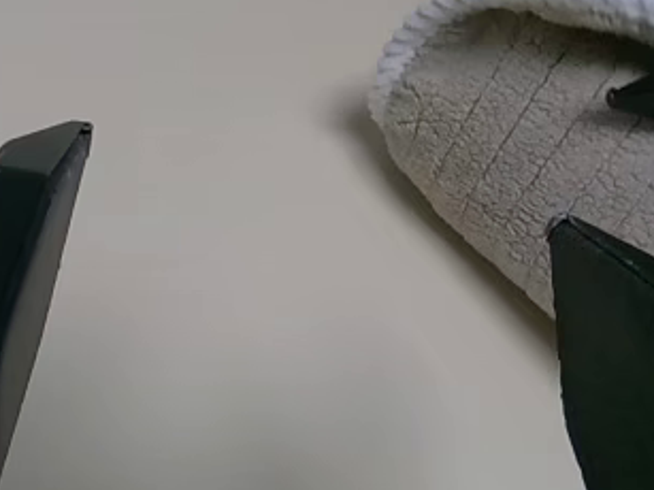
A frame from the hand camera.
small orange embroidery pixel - no small orange embroidery visible
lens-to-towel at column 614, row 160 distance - 21.2 centimetres
